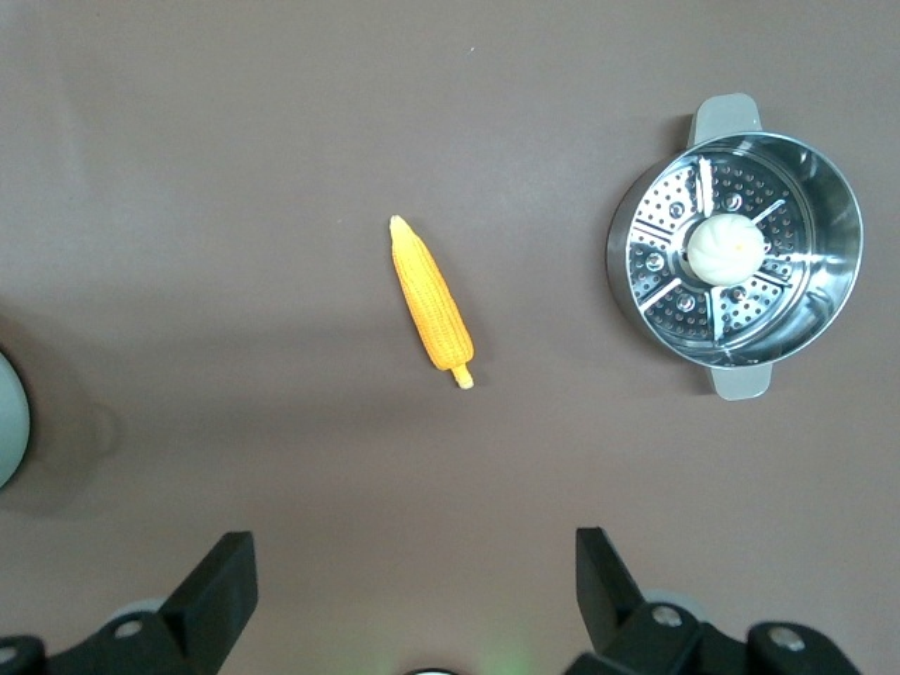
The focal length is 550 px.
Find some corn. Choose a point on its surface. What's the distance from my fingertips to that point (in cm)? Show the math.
Where the fingertips would meet: pixel (417, 537), depth ~ 16.4 cm
Corn: pixel (442, 331), depth ~ 59.5 cm
Ahead = object depth - fingertip depth = 59.5 - 16.4 = 43.1 cm
Right of the fingertips ~ -0.1 cm
Down from the fingertips ~ -6.9 cm
Total distance = sqrt(ahead**2 + right**2 + down**2) = sqrt(43.1**2 + (-0.1)**2 + (-6.9)**2) = 43.6 cm
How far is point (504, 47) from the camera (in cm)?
58.0
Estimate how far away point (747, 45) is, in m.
0.574
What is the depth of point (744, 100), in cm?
52.7
